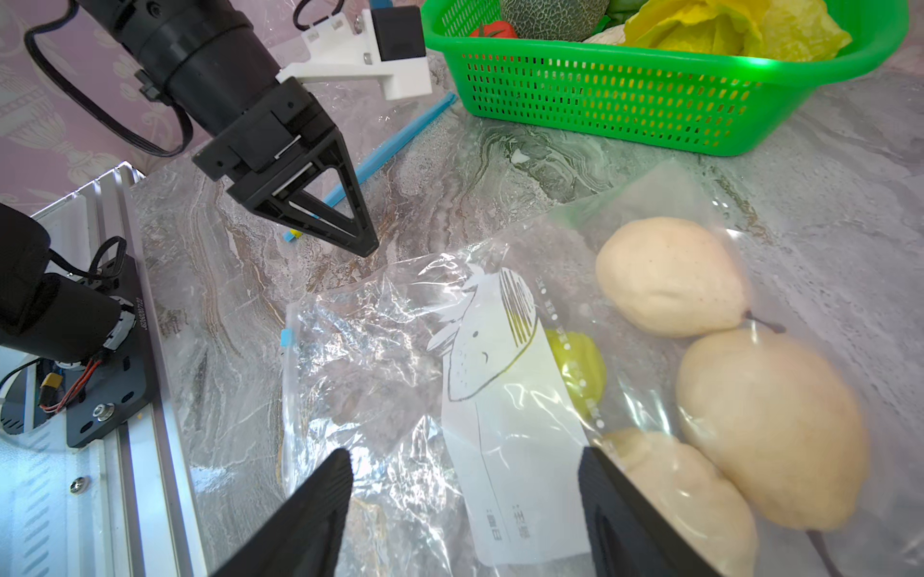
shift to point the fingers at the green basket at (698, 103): 187 mm right, 93 mm up
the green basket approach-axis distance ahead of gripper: 233 mm
